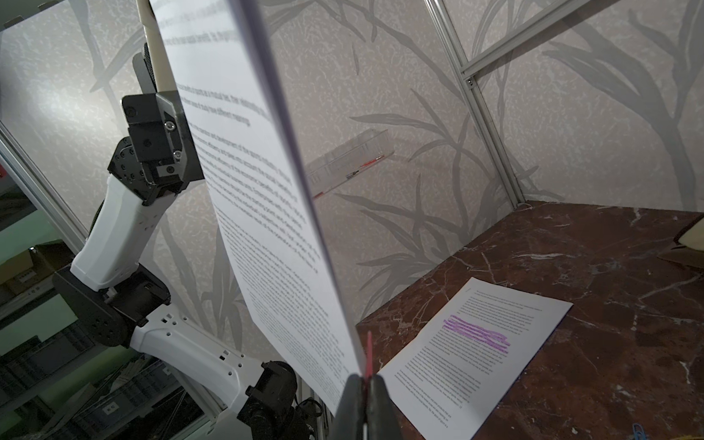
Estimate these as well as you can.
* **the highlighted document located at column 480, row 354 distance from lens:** 46.2 cm
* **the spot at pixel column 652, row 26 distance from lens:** 42.1 cm
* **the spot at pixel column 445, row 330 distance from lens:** 55.6 cm
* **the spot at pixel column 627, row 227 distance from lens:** 51.3 cm
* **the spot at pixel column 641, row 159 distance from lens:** 51.8 cm
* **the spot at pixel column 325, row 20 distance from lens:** 74.1 cm
